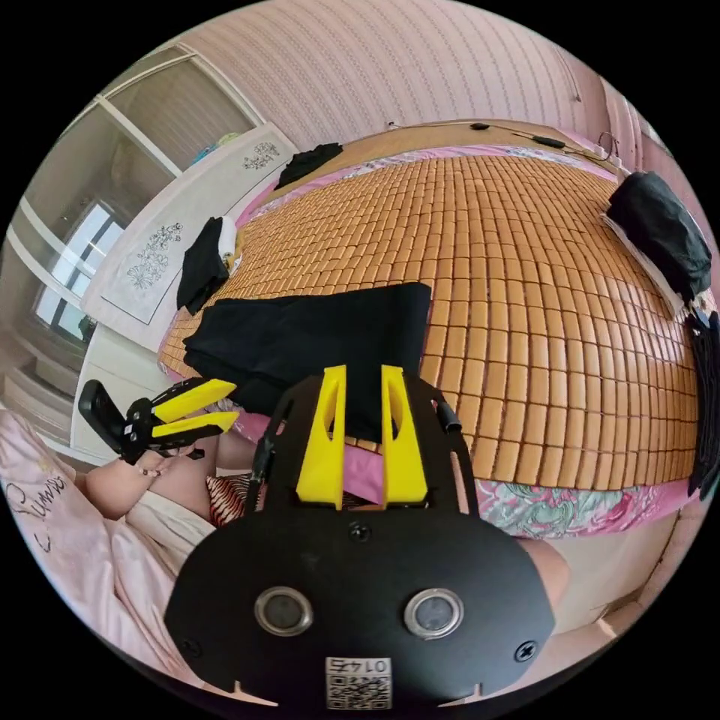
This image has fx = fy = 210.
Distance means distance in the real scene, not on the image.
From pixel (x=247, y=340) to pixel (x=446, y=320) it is 36.1 centimetres.
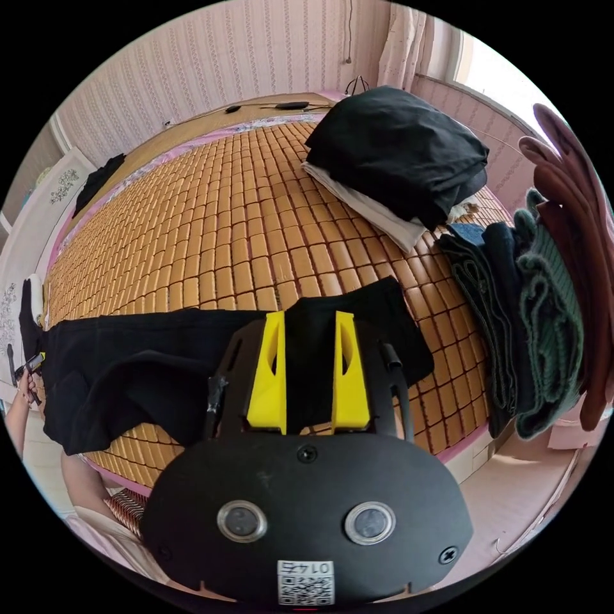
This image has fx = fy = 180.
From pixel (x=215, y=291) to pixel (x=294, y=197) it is 19.9 centimetres.
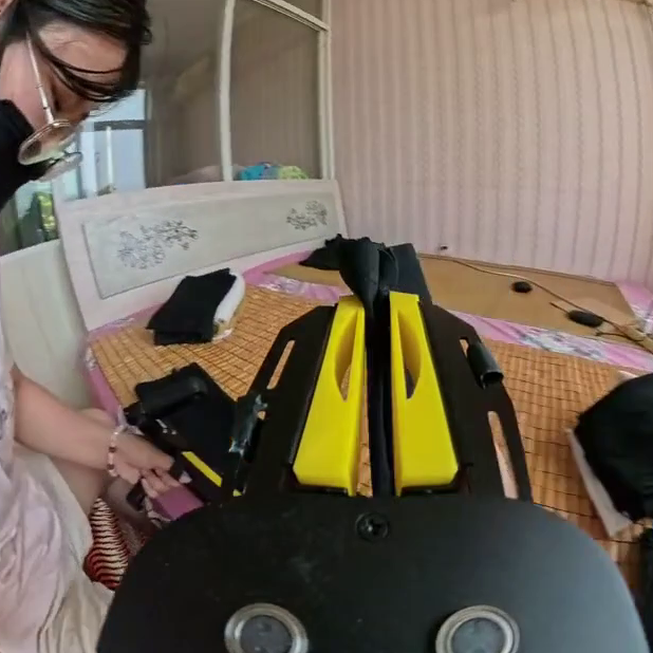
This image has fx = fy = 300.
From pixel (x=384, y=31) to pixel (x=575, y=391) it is 253.5 centimetres.
